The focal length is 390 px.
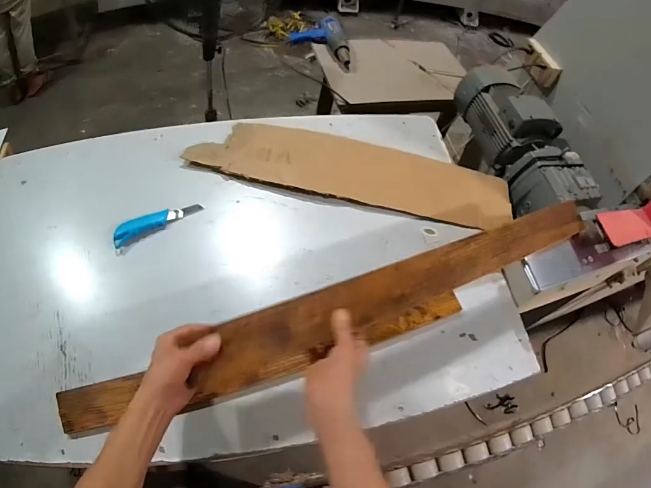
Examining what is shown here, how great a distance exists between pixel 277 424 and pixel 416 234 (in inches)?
18.26

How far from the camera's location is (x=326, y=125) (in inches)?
36.04

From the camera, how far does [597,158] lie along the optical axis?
3.126ft

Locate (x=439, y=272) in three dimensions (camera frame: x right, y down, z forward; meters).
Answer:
(0.173, 0.045, 0.578)

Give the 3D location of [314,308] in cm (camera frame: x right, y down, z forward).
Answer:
(-1.5, 8.6, 52.2)

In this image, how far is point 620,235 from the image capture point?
0.68 metres

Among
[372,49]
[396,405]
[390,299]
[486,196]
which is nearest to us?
[390,299]

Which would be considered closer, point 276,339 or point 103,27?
point 276,339

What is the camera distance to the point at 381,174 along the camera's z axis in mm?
834

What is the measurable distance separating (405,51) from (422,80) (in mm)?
169

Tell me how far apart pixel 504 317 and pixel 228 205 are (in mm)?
595

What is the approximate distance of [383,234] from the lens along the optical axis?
0.78m

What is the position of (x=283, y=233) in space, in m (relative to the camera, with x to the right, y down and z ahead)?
(-0.081, -0.020, 0.747)

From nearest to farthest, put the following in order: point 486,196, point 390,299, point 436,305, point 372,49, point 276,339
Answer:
point 276,339
point 390,299
point 436,305
point 486,196
point 372,49

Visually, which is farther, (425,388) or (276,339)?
(425,388)

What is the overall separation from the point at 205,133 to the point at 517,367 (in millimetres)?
836

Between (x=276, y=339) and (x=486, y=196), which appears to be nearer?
(x=276, y=339)

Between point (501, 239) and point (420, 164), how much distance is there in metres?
0.31

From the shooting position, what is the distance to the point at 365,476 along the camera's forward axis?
1.290ft

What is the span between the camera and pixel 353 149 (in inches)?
33.65

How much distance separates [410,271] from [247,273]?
312 millimetres

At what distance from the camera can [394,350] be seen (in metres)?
0.66

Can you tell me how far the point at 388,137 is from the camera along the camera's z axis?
90.5 cm
